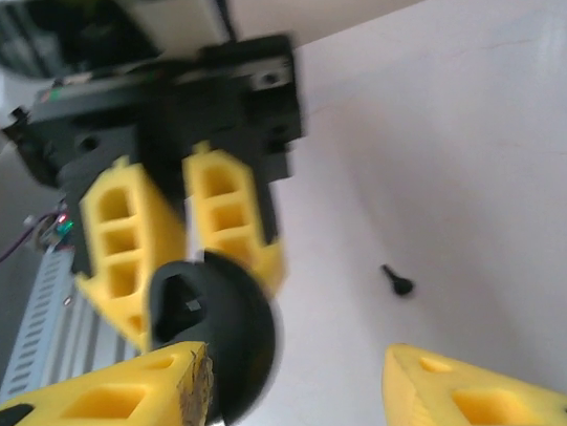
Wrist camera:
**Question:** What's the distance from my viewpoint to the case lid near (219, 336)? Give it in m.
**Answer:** Its depth is about 0.100 meters.

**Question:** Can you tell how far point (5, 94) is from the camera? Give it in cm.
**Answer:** The camera is 36.1 centimeters from point (5, 94).

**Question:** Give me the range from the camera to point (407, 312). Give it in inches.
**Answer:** 11.7 inches from the camera.

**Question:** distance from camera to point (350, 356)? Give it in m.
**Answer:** About 0.288 meters from the camera.

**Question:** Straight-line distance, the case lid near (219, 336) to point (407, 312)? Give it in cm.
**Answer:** Around 22.9 centimeters.

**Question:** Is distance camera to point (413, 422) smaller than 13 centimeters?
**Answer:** yes

